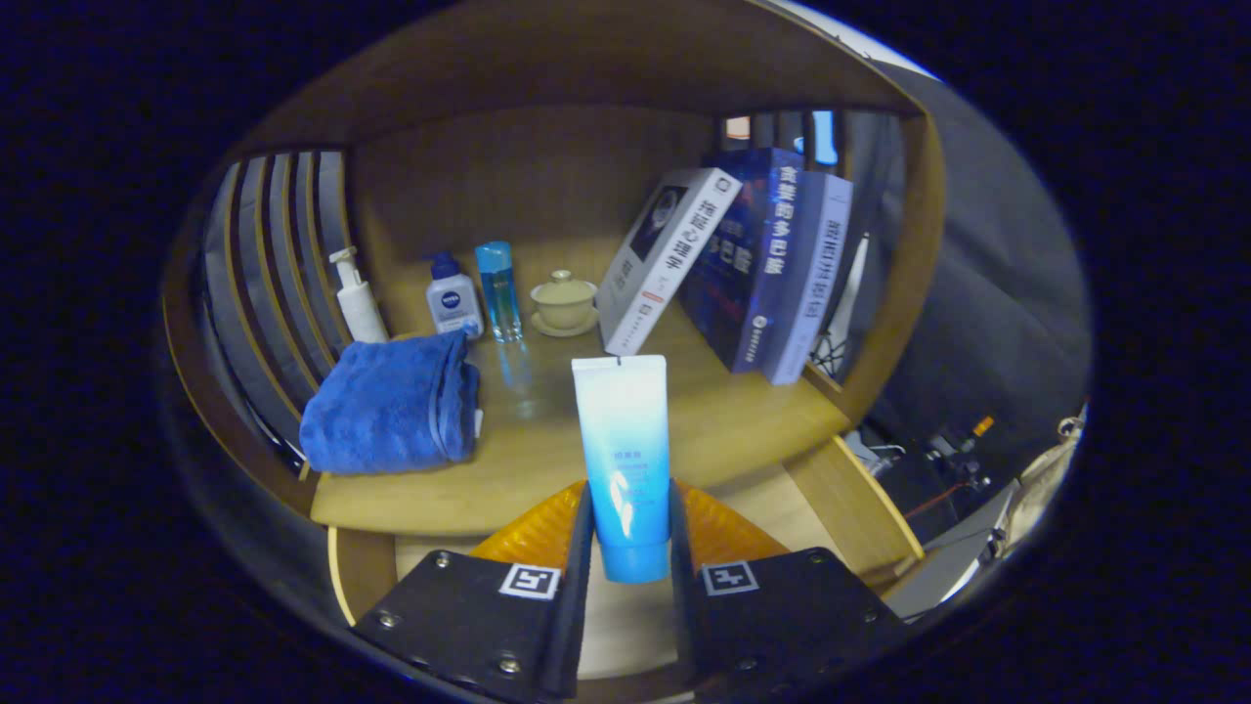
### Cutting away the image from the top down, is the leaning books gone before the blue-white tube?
yes

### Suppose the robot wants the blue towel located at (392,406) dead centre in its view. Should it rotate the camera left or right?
left

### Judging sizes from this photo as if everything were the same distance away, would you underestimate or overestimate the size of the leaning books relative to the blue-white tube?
underestimate

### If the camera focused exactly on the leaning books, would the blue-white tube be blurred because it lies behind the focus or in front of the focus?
in front of the focus

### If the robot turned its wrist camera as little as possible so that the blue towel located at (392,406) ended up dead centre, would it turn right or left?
left

